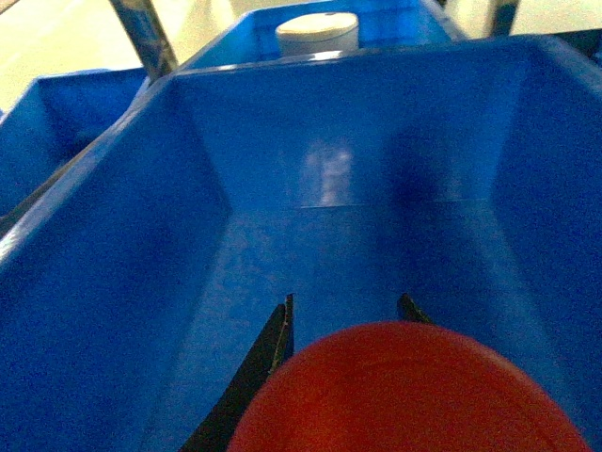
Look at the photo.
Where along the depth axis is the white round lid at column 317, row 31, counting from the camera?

62.7 centimetres, roughly.

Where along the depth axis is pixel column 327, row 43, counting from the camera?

63.7 centimetres, roughly.

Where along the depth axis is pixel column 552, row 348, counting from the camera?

28.9 centimetres, roughly.

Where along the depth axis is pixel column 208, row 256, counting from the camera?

40.7 centimetres, roughly.

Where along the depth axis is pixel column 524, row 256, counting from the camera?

33.3 centimetres, roughly.

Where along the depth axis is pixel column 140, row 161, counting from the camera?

30.6 centimetres, roughly.

